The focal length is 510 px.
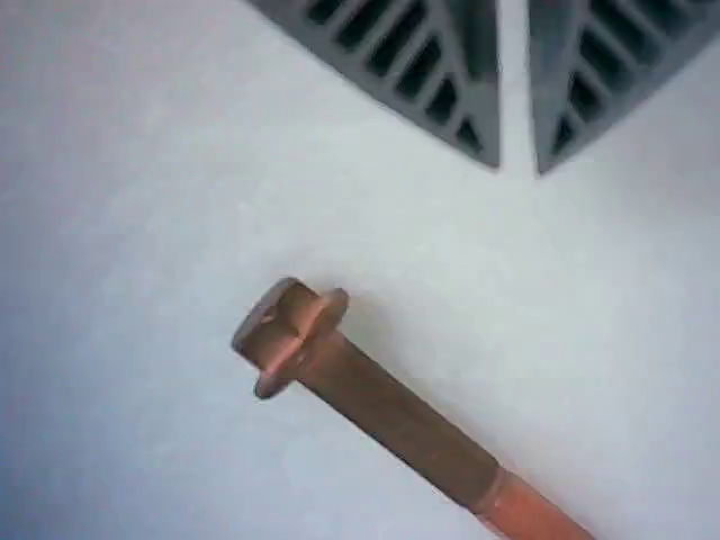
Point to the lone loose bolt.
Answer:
[372,406]

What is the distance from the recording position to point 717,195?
20.0cm
